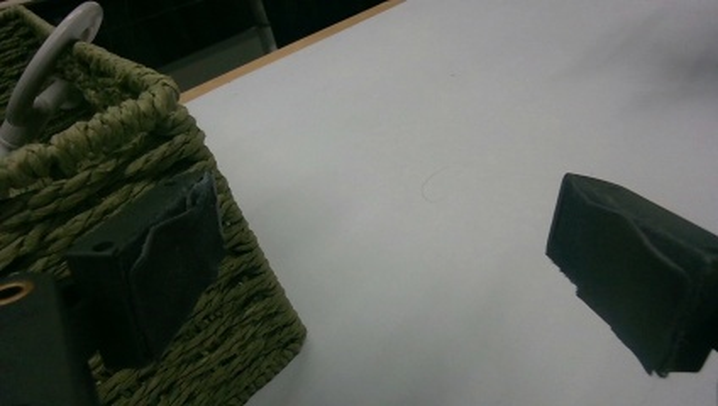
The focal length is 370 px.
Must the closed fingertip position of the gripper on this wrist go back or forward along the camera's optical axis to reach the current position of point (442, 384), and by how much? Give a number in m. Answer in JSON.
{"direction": "forward", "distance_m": 0.030}

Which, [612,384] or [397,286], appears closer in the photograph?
[612,384]

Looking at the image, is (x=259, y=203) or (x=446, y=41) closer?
(x=259, y=203)

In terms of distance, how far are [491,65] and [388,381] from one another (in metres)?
0.312

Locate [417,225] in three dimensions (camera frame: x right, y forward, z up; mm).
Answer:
(33, 208, -13)

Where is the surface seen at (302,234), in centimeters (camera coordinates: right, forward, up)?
(-3.4, 21.9, -1.8)

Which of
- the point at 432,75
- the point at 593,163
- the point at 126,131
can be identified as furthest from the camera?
the point at 432,75

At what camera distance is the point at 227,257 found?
11.7 cm

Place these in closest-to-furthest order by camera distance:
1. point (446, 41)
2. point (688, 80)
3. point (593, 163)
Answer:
point (593, 163) → point (688, 80) → point (446, 41)

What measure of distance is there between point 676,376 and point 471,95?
23.9cm

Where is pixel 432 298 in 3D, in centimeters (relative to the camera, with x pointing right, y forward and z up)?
(3.4, 17.1, -4.4)

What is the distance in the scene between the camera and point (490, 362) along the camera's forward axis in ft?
0.475

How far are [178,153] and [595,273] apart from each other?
0.101 m

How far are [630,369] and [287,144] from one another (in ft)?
0.842

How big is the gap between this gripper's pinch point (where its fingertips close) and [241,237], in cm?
4.9

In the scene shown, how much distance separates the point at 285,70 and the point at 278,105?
0.098 m

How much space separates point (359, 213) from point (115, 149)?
15.1cm

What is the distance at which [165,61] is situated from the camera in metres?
1.557

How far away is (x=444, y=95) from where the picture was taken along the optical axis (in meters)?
0.321

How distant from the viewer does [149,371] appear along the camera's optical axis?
0.113 meters

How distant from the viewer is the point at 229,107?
38.2cm

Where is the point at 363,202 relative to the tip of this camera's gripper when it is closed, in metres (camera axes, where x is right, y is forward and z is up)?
(-0.007, 0.119, 0.003)

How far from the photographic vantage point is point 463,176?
0.234m

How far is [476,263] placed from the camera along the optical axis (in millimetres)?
182

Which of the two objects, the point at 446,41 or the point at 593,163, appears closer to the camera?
the point at 593,163

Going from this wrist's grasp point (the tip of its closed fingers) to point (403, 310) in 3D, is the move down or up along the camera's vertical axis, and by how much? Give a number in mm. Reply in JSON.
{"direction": "down", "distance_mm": 47}

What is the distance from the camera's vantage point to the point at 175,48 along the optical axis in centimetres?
157.1
